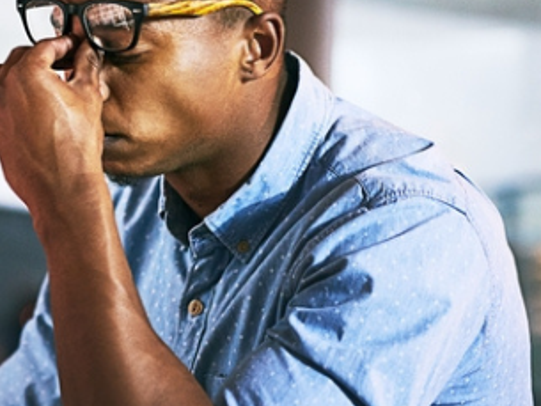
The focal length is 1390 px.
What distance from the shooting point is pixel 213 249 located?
1.43 meters

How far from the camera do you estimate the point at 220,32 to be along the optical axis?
1.33 m

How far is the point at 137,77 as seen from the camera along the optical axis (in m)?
1.29

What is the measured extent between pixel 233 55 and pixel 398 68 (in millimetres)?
3078

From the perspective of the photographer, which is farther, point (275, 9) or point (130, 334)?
point (275, 9)

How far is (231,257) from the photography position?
141cm

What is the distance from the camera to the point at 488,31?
14.3 feet

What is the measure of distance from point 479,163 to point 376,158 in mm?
3041

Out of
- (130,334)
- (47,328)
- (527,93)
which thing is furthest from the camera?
(527,93)

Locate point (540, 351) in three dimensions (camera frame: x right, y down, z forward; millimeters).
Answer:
(791, 441, 4337)

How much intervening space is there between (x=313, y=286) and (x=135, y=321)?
0.16 metres

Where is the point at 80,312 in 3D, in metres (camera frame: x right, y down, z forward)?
(-0.15, 0.09, 1.08)

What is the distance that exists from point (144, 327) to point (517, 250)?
3.34 m

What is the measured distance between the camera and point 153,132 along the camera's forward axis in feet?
4.32

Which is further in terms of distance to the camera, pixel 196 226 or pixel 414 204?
pixel 196 226

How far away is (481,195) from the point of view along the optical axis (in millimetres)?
1330

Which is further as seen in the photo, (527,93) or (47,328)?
(527,93)

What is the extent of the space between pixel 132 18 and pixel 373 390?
41 cm

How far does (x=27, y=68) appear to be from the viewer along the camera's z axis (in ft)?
3.94

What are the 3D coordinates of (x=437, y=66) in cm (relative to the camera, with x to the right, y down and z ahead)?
(50, -42, 438)

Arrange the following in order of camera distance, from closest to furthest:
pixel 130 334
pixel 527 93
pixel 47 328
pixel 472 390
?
pixel 130 334 → pixel 472 390 → pixel 47 328 → pixel 527 93

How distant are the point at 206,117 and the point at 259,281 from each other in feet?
0.54

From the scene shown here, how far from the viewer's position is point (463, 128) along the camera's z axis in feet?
14.3
